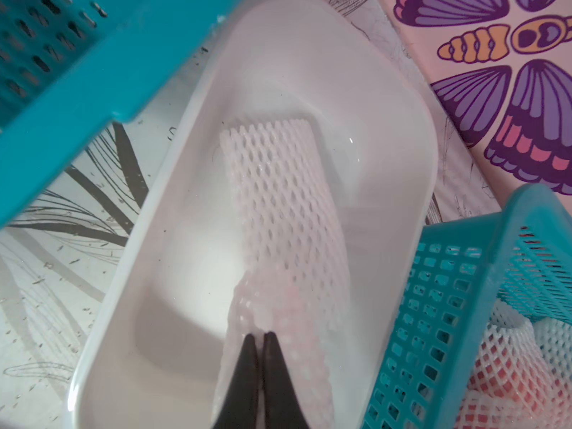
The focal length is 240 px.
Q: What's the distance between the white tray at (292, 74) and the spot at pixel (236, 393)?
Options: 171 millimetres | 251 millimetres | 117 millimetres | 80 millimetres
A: 171 millimetres
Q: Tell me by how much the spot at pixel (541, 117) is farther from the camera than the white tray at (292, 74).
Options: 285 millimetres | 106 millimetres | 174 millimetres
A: 106 millimetres
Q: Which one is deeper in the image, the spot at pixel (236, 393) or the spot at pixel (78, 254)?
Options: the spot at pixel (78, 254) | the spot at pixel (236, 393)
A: the spot at pixel (78, 254)
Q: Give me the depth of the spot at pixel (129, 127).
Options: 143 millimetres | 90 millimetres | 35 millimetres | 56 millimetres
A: 143 millimetres
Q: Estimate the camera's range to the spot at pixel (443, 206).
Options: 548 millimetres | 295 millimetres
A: 295 millimetres
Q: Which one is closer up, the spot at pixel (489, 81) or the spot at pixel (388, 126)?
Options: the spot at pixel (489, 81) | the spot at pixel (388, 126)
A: the spot at pixel (388, 126)
